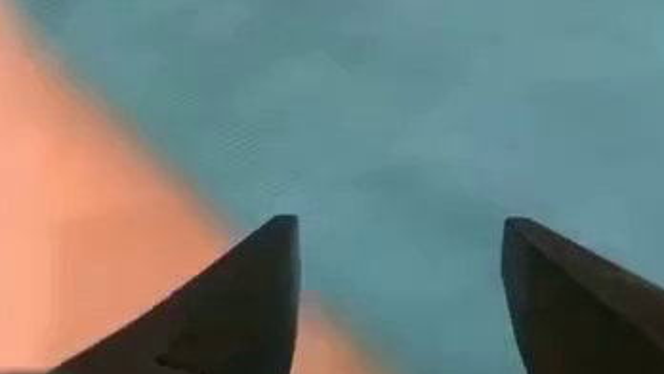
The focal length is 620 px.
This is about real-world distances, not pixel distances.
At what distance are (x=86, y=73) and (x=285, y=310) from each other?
13.1 cm

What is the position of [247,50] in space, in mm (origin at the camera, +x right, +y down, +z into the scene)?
(-25, -40, 180)

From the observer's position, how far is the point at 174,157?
175 mm

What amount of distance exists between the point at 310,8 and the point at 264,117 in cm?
3.7

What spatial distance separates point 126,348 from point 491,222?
0.107 m

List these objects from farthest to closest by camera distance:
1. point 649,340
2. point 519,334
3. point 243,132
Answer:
1. point 243,132
2. point 519,334
3. point 649,340

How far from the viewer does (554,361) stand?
8.5cm

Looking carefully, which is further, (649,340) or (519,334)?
(519,334)

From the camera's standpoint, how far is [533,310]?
9.0 centimetres

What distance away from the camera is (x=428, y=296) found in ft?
0.493

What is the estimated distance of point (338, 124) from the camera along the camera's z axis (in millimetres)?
168

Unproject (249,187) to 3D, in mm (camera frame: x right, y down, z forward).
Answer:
(-22, 0, 168)

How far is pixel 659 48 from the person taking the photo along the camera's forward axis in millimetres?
160

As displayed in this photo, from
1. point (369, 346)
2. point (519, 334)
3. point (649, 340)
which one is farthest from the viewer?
point (369, 346)

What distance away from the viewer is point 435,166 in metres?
0.160

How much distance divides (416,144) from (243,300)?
9.7cm

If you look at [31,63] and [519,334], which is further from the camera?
[31,63]

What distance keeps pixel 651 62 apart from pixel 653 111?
0.015 metres

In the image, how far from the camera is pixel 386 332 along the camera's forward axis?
0.491 feet

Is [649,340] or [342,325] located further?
[342,325]

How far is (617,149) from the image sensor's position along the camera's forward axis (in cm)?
15.3

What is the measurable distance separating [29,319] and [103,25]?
0.295 ft

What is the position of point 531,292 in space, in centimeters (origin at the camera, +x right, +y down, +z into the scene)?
(2.9, 1.5, 9.1)
